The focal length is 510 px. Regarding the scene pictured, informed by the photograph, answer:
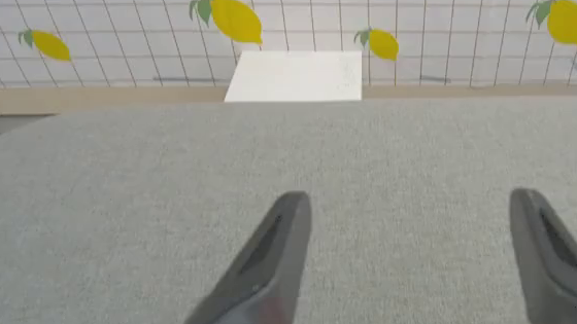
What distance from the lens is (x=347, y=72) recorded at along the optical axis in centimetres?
89.0

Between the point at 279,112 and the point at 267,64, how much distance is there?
0.516 m

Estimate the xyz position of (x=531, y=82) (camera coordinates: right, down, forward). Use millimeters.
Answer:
(480, -161, 934)

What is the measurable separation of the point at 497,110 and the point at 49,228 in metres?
0.347

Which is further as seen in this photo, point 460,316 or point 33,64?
point 33,64

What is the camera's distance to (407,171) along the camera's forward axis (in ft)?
1.146

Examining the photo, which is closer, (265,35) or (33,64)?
(265,35)

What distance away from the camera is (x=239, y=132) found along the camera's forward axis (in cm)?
41.7

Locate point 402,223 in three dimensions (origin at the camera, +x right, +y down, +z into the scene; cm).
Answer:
(7.1, 3.9, 31.0)

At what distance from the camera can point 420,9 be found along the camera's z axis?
87.1 centimetres

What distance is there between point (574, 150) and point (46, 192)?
1.275 ft

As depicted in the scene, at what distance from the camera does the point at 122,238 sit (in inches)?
13.42

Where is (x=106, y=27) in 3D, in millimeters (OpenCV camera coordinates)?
(-319, -242, 978)

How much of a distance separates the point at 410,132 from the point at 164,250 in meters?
0.198

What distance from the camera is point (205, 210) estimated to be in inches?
13.69

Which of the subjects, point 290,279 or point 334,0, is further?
point 334,0

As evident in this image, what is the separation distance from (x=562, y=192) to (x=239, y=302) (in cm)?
30.0

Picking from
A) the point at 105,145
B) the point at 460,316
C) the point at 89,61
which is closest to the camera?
the point at 460,316

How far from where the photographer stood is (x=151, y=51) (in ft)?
3.286

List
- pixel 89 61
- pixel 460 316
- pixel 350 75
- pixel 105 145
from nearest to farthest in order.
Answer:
1. pixel 460 316
2. pixel 105 145
3. pixel 350 75
4. pixel 89 61

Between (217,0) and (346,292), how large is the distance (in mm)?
740

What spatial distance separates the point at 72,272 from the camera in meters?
0.327

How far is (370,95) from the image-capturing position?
3.281ft
